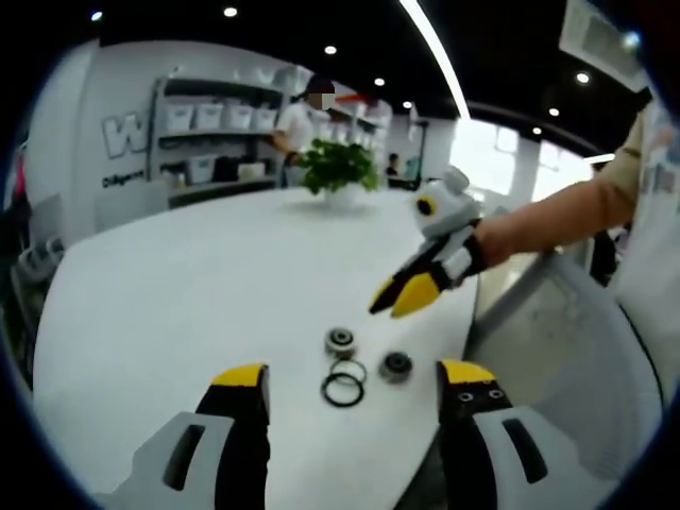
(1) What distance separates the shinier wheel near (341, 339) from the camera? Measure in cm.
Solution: 27.4 cm
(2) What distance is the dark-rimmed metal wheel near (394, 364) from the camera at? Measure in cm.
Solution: 24.0 cm
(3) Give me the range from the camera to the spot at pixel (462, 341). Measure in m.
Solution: 0.305 m
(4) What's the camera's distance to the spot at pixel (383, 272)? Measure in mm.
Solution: 486 mm
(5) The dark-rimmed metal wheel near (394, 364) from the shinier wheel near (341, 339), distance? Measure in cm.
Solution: 7.4 cm
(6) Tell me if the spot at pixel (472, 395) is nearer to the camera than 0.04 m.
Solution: No
